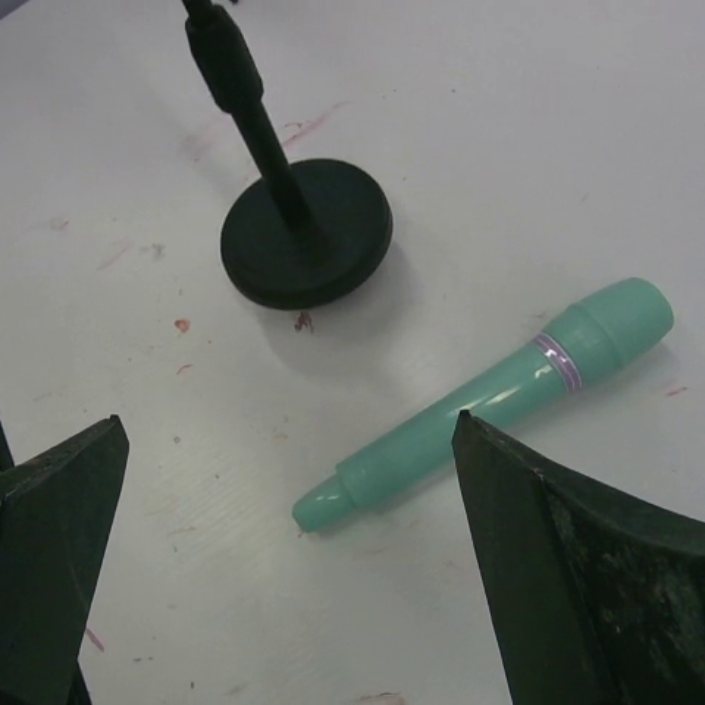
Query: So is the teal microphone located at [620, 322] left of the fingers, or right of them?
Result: right
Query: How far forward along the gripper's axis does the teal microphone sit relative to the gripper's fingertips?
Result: 12.7 cm
